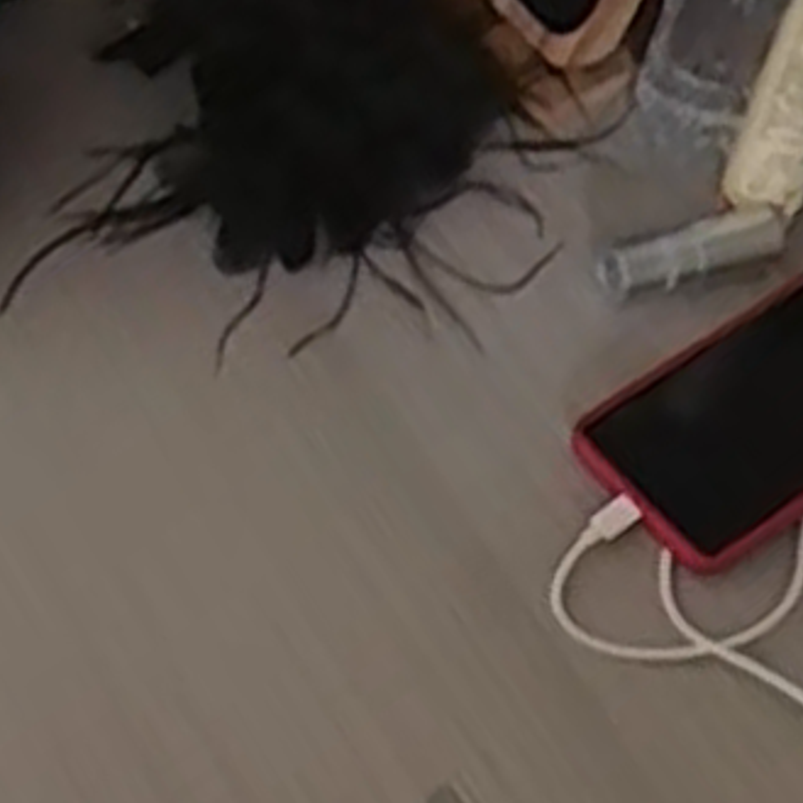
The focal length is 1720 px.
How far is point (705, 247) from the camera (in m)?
0.669
